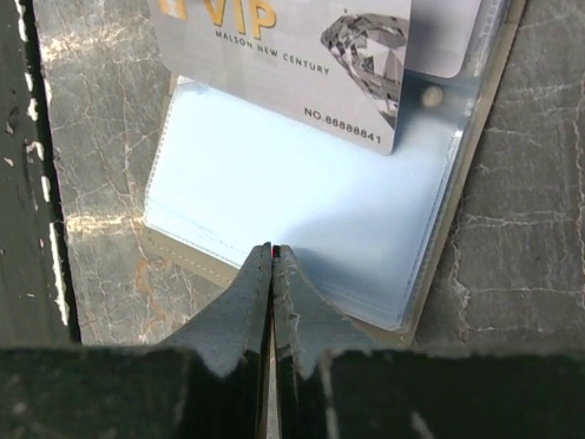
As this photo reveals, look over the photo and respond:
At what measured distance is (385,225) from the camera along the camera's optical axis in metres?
0.14

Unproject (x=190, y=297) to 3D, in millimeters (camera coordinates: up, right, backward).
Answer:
(-29, -39, -193)

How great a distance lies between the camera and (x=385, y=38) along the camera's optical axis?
0.11m

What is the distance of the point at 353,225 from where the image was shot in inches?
5.74

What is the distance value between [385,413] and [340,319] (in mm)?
59

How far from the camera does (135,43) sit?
182 millimetres

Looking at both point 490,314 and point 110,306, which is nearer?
point 490,314

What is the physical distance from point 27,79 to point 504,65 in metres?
0.18

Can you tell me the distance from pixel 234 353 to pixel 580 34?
0.11m

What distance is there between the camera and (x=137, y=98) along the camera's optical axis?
18.6cm

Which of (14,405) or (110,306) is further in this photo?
(110,306)

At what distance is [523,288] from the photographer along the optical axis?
14.2cm

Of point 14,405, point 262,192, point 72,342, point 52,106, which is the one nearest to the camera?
point 14,405

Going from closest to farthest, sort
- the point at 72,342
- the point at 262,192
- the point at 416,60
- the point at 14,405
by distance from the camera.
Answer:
the point at 14,405
the point at 416,60
the point at 262,192
the point at 72,342

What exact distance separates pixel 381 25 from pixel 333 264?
2.69 inches

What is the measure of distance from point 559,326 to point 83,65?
0.19 metres

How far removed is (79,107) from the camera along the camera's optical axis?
20.0 cm

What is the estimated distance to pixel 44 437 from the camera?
0.100 ft

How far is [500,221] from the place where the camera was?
14.1 centimetres

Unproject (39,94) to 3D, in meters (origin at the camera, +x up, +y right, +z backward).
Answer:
(0.052, -0.106, -0.208)

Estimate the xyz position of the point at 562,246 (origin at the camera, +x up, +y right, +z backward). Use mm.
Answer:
(-7, 70, -135)

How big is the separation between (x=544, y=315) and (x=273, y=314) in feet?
0.27

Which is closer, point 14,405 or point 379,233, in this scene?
point 14,405
